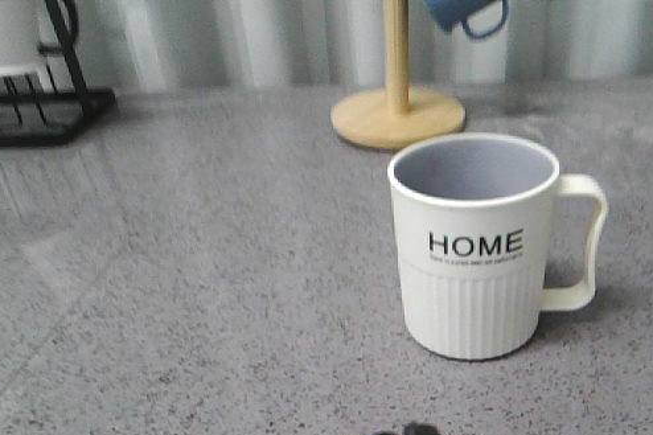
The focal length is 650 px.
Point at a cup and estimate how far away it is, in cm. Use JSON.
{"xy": [488, 175], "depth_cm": 35.8}
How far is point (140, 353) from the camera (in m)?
0.365
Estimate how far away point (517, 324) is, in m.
0.338
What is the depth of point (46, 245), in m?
0.469
